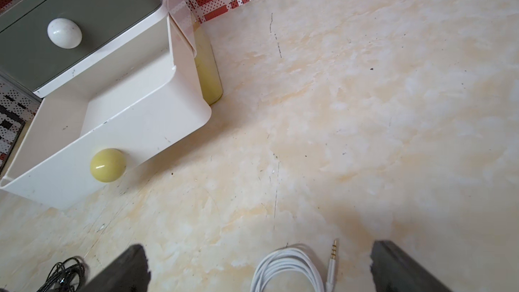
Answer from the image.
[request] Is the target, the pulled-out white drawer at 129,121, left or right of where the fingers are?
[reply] left
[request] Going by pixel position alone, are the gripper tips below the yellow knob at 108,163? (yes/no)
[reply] yes
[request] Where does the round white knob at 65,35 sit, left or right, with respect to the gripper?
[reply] left
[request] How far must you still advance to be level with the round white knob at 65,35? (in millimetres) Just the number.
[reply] 198
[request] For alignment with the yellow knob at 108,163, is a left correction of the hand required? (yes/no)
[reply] yes
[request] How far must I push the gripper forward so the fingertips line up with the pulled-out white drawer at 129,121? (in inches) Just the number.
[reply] 5.1
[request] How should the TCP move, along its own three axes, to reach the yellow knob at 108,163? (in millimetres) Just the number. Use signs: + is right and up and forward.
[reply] (-136, -36, 113)
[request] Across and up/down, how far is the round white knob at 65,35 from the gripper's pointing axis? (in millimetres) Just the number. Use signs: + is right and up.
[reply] (-205, 56)
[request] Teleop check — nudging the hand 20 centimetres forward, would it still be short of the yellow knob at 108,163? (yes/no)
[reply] no
